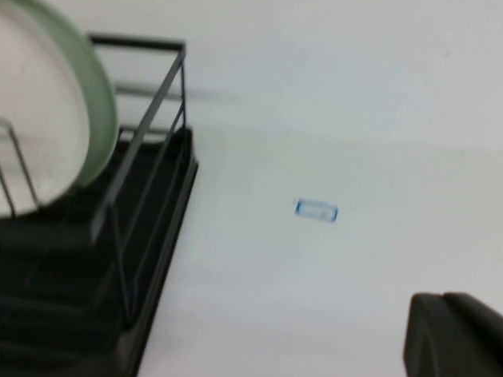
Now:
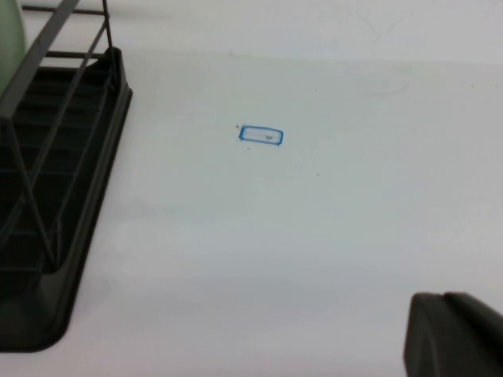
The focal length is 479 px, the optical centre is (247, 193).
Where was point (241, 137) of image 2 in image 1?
[297, 211]
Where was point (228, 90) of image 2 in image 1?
[286, 166]
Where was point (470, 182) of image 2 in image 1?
out of view
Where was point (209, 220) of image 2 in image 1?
[266, 289]
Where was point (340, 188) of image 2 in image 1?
[391, 266]
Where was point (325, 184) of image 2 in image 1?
[377, 262]
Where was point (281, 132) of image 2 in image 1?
[335, 208]
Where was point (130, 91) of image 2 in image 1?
[196, 165]
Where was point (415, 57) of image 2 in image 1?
[467, 142]
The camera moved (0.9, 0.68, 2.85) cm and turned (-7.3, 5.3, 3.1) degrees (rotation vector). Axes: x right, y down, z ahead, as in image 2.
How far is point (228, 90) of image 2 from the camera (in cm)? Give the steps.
In image 1: (286, 166)
Lens distortion: small
With the camera's turn undone = (286, 166) rotated by (7.3, -5.3, -3.1) degrees = (239, 103)
Disparity in y = 103 - 90 = 13 px
Pixels from centre = 103 - 193 = -90 px
Depth = (focal length * move down - pixels from centre * move ahead) / disparity = (479 * 0.68 - (-90) * 2.85) / 13 = (325.72 - (-256.5)) / 13 = 582.22 / 13 = 44.8 cm
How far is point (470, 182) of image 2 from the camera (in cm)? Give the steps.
In image 1: out of view, so can't triangulate
Depth ≈ 38.1 cm
